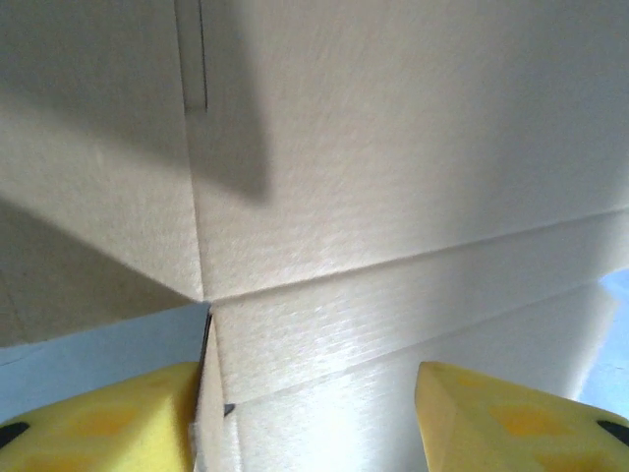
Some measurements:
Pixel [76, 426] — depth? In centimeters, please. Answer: 6.4 centimeters
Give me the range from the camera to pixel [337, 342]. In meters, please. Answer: 0.153 meters
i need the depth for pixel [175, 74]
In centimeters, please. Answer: 9.0 centimeters
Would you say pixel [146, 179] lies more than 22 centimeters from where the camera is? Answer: no
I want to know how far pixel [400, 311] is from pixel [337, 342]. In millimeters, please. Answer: 31 millimeters
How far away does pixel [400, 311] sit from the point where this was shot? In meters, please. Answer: 0.162 meters
